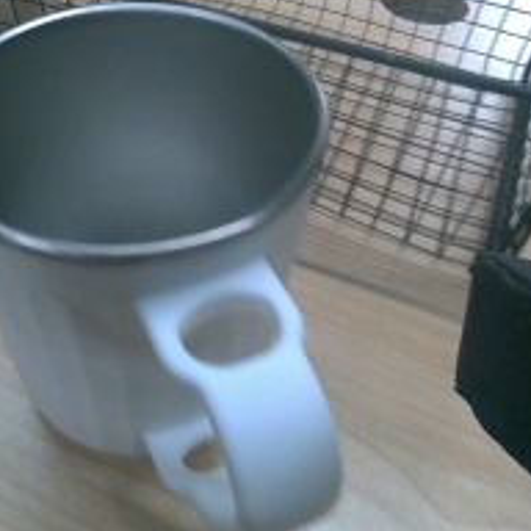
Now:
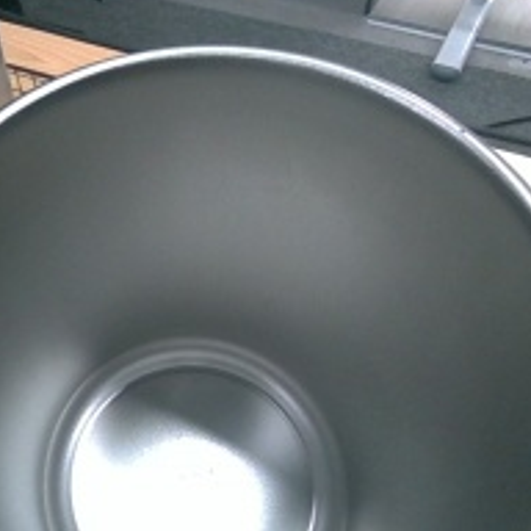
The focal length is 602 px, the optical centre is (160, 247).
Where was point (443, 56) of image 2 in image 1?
hidden
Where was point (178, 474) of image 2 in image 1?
out of view
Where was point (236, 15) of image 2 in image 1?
out of view
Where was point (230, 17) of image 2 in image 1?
out of view
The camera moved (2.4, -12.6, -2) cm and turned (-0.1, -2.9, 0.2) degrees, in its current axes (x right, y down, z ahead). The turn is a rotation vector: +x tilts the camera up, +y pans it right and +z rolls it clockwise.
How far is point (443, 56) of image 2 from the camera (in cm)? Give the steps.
In image 1: hidden, so can't triangulate
Depth ≈ 148.1 cm
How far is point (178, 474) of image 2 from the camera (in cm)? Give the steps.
In image 1: out of view, so can't triangulate
Depth ≈ 10.3 cm
